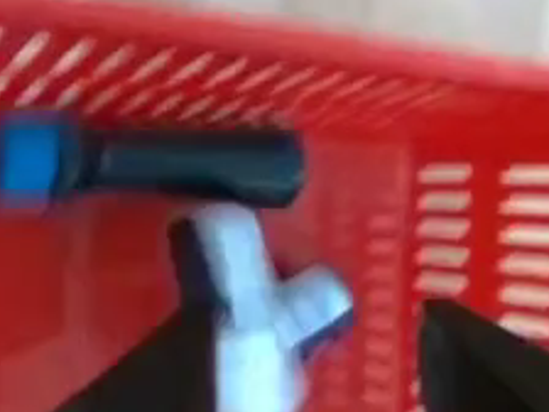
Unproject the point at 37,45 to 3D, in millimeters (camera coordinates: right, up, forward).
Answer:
(-35, 24, 117)

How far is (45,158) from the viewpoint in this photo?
0.147 m

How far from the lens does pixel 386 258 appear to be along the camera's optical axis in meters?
0.214

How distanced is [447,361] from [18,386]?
103 mm

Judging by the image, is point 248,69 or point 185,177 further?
point 185,177

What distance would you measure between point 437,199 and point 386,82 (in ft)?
0.220

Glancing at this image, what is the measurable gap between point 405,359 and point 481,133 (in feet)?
0.213

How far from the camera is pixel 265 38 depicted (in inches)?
4.99

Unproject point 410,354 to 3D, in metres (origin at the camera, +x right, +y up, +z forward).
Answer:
(0.036, -0.040, 0.217)

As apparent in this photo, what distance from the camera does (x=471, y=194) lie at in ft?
0.661

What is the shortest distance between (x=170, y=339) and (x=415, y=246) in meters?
0.134

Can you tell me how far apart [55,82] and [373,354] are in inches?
4.61

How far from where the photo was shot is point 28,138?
0.483 ft

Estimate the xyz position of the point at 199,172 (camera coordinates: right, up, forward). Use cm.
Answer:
(-1.5, 0.7, 15.9)

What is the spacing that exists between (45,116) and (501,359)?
99 millimetres

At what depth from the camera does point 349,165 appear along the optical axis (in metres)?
0.205

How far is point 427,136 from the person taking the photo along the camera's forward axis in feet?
0.665

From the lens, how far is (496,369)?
84 millimetres

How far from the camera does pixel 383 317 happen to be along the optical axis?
0.702 ft
